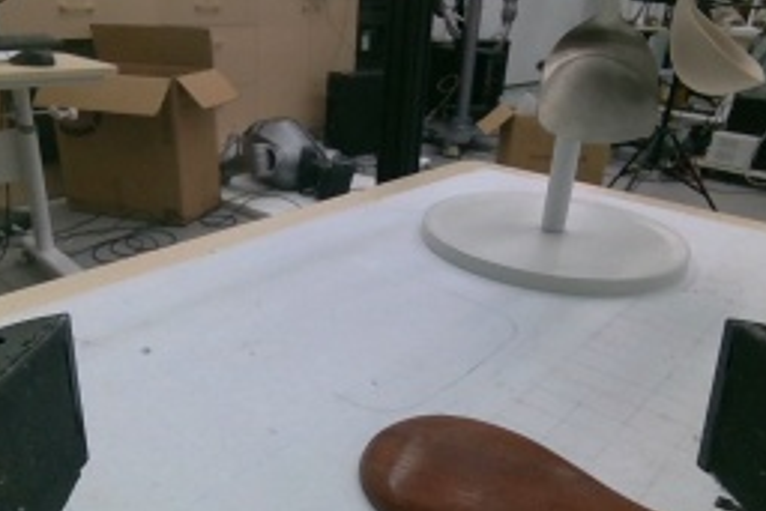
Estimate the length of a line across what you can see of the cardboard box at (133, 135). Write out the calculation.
Physical size ≈ 68.0 cm
Opposite edges: (131, 215), (138, 27)
Size in the image = √((138 − 131)² + (215 − 27)²) = 188 px
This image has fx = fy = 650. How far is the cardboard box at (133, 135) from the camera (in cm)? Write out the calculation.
Distance = focal length × physical size / size in the image = 650 × 68.0 / 188 = 235.1 cm
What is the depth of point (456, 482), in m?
0.251
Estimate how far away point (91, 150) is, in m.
2.332
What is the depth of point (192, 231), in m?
2.312
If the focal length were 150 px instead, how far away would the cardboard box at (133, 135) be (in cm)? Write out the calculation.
Distance = focal length × physical size / size in the image = 150 × 68.0 / 188 = 54.3 cm
